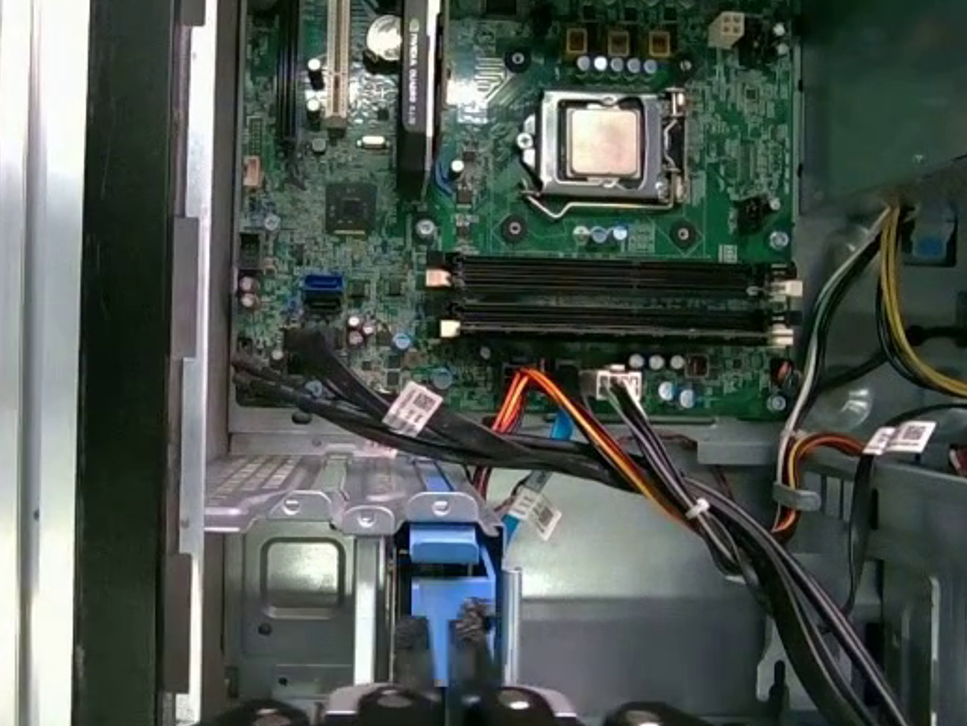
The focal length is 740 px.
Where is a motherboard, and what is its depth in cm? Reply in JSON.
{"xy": [519, 143], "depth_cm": 32.0}
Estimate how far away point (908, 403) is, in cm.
32.9
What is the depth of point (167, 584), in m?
0.165
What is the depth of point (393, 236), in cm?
32.0
